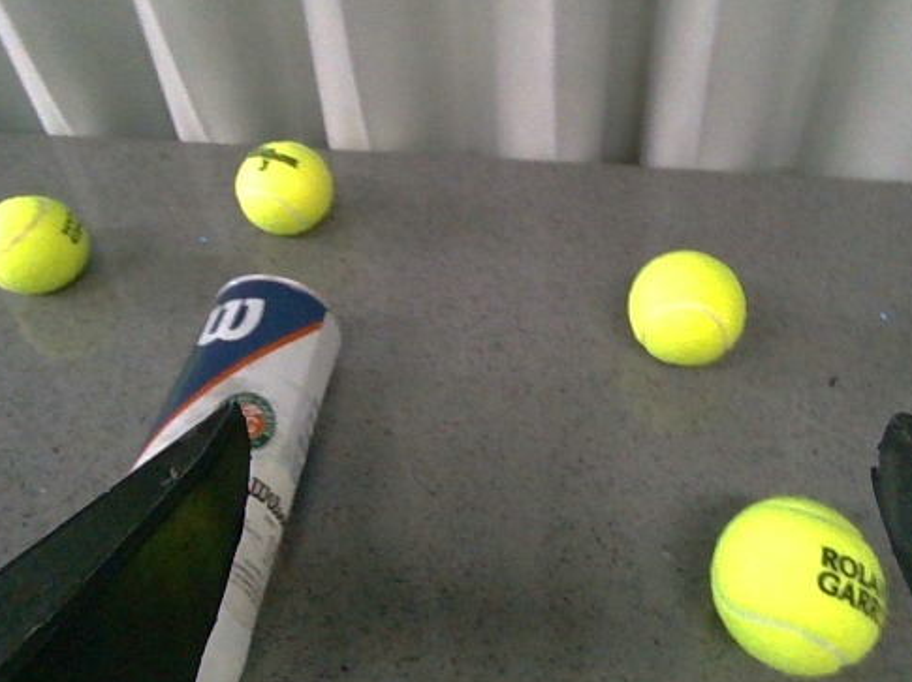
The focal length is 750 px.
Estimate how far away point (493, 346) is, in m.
0.477
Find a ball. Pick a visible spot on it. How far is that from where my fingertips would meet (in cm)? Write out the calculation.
Where the fingertips would meet: at (548, 429), depth ≈ 10.0 cm
Ball: at (798, 585), depth ≈ 28.3 cm
Forward = object depth - fingertip depth = 28.3 - 10.0 = 18.3 cm
Right of the fingertips ≈ 10.9 cm
Down from the fingertips ≈ 10.1 cm
Straight-line distance = √(forward² + right² + down²) = √(18.3² + 10.9² + 10.1²) = 23.6 cm
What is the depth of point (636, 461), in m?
0.407
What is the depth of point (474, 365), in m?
0.466
